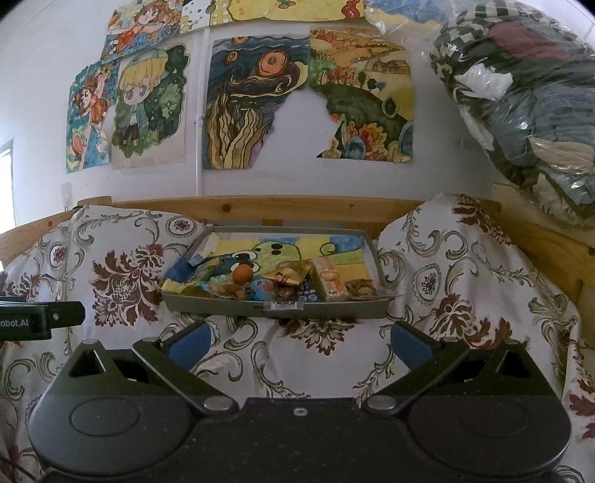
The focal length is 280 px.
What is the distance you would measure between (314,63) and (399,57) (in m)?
0.222

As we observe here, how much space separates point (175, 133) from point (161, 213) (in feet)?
0.794

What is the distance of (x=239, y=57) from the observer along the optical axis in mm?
568

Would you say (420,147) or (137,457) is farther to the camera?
(420,147)

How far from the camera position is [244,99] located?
1.985 ft

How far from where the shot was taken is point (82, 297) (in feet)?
1.148

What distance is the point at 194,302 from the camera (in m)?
0.405

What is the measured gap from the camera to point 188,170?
66.3 cm

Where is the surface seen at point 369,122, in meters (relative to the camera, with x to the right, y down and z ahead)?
(0.167, -0.328, 0.610)

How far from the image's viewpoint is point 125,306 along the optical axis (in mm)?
397

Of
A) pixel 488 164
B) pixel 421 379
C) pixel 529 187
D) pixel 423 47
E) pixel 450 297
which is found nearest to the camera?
pixel 421 379

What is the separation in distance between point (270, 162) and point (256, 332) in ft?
1.432

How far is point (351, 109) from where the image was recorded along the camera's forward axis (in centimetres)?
60.2

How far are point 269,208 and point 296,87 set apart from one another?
314 mm

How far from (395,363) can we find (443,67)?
534 millimetres

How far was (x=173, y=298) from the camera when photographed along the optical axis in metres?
0.405

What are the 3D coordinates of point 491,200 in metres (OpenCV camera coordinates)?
(0.500, -0.148, 0.596)

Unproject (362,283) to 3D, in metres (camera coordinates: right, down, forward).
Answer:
(0.095, 0.042, 0.425)

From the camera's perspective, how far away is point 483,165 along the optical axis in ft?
2.011

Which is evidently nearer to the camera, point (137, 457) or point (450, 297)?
point (137, 457)

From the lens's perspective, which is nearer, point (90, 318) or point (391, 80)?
point (90, 318)

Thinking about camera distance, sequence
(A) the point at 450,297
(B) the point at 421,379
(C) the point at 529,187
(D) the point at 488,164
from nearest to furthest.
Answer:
(B) the point at 421,379, (A) the point at 450,297, (C) the point at 529,187, (D) the point at 488,164

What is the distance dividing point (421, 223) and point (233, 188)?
17.86 inches
